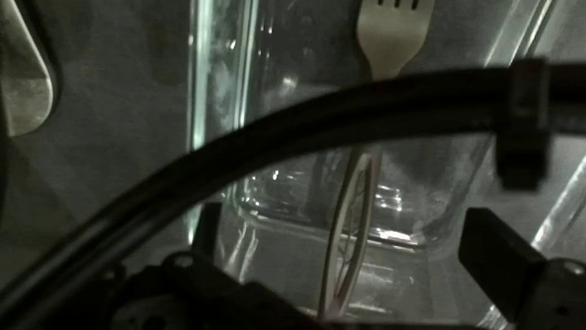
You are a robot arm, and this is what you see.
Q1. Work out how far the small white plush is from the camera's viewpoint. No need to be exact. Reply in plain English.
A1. I don't see a small white plush.

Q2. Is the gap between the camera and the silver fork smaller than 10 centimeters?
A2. no

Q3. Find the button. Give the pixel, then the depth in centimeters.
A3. This image doesn't seem to have a button in it.

